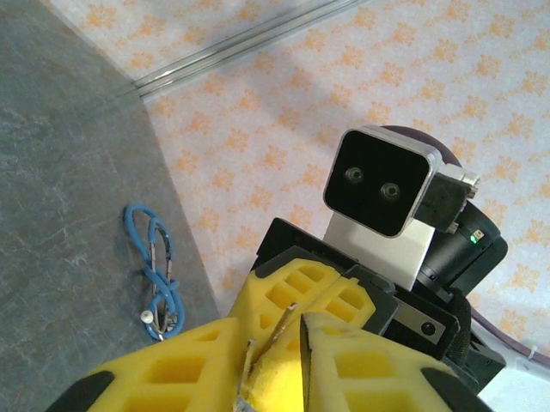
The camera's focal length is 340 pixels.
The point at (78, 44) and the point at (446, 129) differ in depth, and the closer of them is the point at (78, 44).
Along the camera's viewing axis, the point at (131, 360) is 67 millimetres out.
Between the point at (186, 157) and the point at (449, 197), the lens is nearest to the point at (449, 197).
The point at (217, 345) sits 73 millimetres from the camera.
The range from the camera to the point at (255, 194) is 741 millimetres.
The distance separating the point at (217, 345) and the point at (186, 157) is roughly 730 millimetres.
